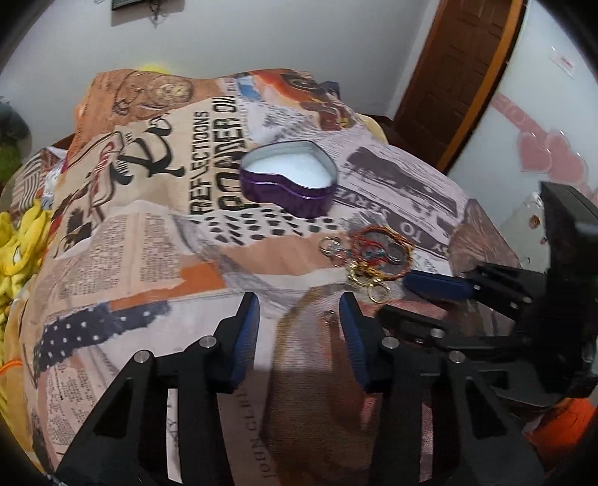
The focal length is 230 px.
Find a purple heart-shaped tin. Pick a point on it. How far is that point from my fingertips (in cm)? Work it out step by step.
Where the fingertips would meet: at (299, 301), depth ~ 13.1 cm
Purple heart-shaped tin: at (304, 186), depth ~ 19.7 cm
Ahead = object depth - fingertip depth = 19.7 - 13.1 = 6.6 cm
Right of the fingertips ~ 0.4 cm
Down from the fingertips ~ -8.2 cm
Total distance = sqrt(ahead**2 + right**2 + down**2) = sqrt(6.6**2 + 0.4**2 + (-8.2)**2) = 10.5 cm
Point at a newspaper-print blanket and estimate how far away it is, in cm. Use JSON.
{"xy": [159, 245], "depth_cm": 13.9}
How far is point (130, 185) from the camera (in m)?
0.182
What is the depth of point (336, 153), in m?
0.302
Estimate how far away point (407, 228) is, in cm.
22.3
